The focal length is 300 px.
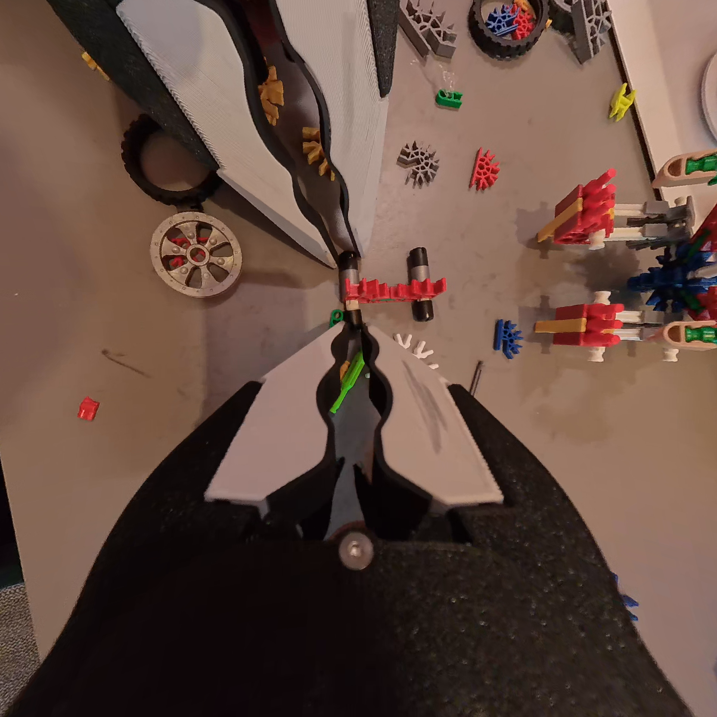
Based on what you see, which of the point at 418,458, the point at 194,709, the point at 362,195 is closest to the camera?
the point at 194,709

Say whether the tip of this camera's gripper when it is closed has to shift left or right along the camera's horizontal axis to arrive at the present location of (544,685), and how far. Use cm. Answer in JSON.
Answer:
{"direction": "right", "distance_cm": 2.3}

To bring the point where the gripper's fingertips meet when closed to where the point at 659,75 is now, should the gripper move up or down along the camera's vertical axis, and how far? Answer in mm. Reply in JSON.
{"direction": "up", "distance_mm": 161}

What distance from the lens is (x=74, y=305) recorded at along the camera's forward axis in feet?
0.459

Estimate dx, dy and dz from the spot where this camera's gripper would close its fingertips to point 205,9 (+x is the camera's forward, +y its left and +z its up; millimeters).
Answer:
(-71, 42, 80)

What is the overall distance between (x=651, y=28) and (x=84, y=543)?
16.76 inches

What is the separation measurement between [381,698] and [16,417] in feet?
0.605

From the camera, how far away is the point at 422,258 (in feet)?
0.513

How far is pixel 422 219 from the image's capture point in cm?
16.7

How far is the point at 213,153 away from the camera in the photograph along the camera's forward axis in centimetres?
10.6

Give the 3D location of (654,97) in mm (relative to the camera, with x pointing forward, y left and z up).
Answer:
(186, -184, 162)

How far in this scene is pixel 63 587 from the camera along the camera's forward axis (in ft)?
0.439

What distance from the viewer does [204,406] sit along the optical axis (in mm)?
146

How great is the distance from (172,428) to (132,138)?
0.137m

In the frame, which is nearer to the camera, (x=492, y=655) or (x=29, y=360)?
(x=492, y=655)

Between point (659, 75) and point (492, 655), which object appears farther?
point (659, 75)

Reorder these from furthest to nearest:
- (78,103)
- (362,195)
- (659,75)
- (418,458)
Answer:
(659,75) → (78,103) → (362,195) → (418,458)

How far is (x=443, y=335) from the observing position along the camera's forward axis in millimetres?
165

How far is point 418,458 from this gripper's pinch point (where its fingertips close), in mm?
90

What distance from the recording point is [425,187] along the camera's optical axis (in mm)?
167

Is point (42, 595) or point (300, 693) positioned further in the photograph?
point (42, 595)

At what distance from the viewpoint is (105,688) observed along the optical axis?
3.8cm

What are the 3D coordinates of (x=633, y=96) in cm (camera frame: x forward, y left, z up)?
(18.1, -16.6, 15.8)

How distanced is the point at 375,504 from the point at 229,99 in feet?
0.577

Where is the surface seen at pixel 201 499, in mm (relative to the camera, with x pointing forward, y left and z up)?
(63, 33, -30)

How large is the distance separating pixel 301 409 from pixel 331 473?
22 mm

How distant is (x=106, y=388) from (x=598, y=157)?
0.300m
